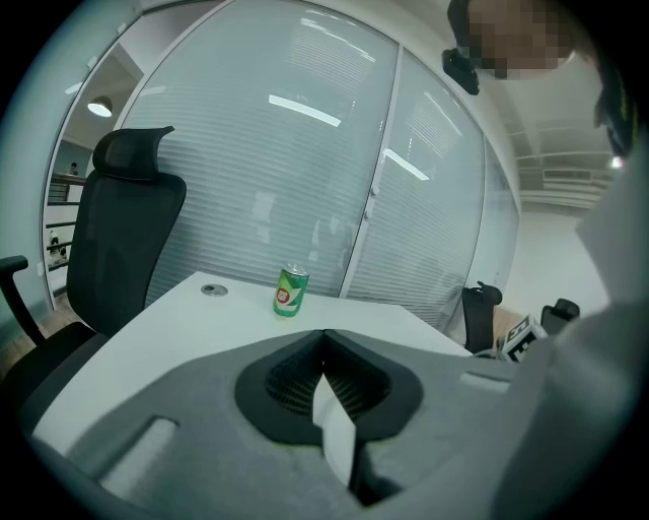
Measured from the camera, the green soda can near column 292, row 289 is 0.317 metres away.
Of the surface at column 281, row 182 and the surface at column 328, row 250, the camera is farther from the surface at column 328, row 250.
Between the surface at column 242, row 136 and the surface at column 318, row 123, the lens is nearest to the surface at column 242, row 136.
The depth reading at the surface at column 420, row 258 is 0.723 metres.
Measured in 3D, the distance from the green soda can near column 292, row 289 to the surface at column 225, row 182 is 0.410 metres.
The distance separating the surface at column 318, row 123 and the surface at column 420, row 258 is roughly 0.765 metres.
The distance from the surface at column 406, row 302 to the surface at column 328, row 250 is 0.544 metres.
